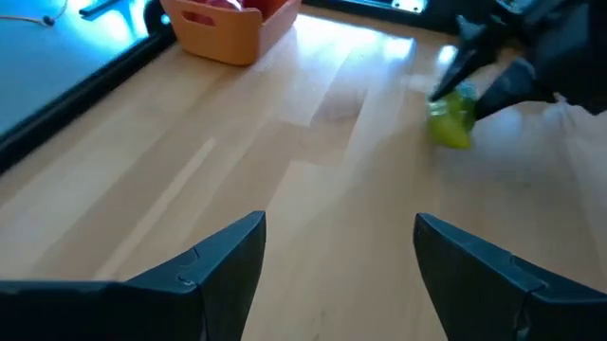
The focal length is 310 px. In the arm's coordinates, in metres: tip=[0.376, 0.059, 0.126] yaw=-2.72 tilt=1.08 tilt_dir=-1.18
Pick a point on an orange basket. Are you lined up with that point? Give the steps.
Orange basket: at (237, 34)
Where the gripper would land, going straight down: (309, 334)
Error right in the picture ~ -0.090 m
Error up in the picture ~ 0.312 m
Picture right, in the arm's axes = (cos(yaw), sin(yaw)) = (cos(-2.72), sin(-2.72)) = (-0.912, -0.409)
Picture up, in the arm's axes = (-sin(yaw), cos(yaw)) = (0.409, -0.912)
Move = error right * picture right + error up * picture up = -0.090 * (-0.912, -0.409) + 0.312 * (0.409, -0.912) = (0.210, -0.248) m
New position = tip + move = (0.376, 0.059) + (0.210, -0.248) = (0.586, -0.189) m
Length of the move = sqrt(0.210**2 + (-0.248)**2) = 0.325 m
Lined up (within 0.02 m)? 0.325 >= 0.02, so no
